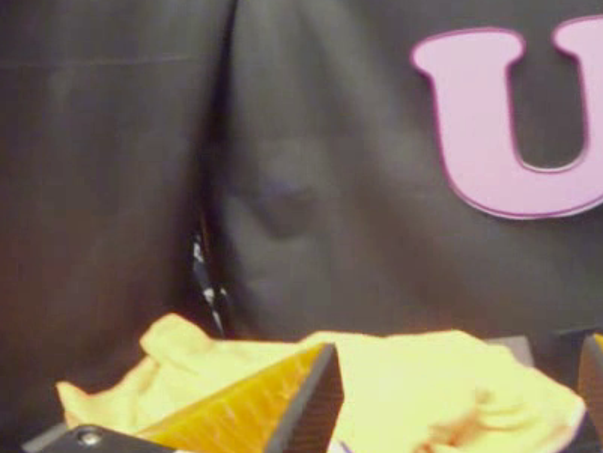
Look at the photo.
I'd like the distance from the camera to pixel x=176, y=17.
About 23.9 in.

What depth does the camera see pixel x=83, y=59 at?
About 20.1 in.

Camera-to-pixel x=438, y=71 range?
About 22.7 in.

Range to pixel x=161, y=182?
About 24.6 in.

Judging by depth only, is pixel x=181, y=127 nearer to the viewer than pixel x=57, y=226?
No.

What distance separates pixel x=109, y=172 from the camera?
About 21.9 in.

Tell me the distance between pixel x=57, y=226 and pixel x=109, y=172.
About 4.1 in.

